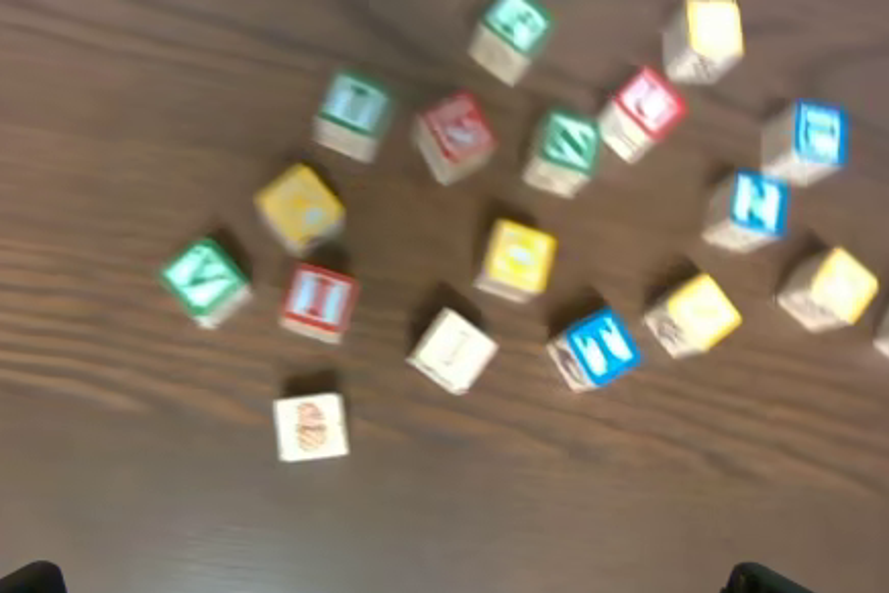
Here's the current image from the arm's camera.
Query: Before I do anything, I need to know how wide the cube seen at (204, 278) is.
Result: 3.1 centimetres.
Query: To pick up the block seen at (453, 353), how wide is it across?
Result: 3.2 centimetres.
